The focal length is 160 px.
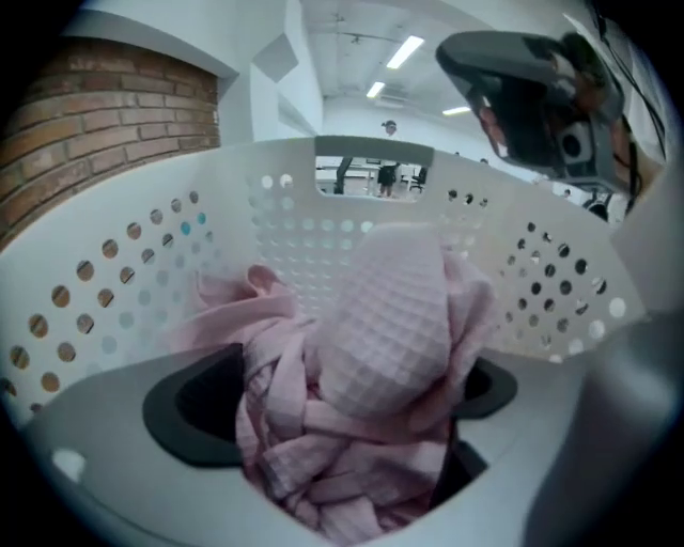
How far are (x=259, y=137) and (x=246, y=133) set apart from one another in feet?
0.262

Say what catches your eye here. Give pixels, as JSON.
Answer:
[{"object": "pink laundry", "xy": [385, 331]}, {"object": "basket wall", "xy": [129, 300]}]

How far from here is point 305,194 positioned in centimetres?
11.1

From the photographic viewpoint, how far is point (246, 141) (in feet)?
2.035

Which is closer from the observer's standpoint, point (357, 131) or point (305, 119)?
point (305, 119)

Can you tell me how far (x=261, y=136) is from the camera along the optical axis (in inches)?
26.64

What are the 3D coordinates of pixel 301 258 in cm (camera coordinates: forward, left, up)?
(14.3, 3.8, 0.9)

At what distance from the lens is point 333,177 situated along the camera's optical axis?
48.68 inches

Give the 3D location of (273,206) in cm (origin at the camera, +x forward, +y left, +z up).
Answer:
(12.5, 5.9, 5.1)

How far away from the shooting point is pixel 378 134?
3994 millimetres

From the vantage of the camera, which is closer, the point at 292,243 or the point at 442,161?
the point at 442,161

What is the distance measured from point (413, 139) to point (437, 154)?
573.9 cm

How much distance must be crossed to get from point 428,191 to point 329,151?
0.240 ft

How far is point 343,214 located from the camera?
4.60 inches

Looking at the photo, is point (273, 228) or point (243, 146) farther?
point (273, 228)

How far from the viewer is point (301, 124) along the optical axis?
78.48 inches

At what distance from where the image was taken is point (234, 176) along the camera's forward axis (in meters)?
0.099
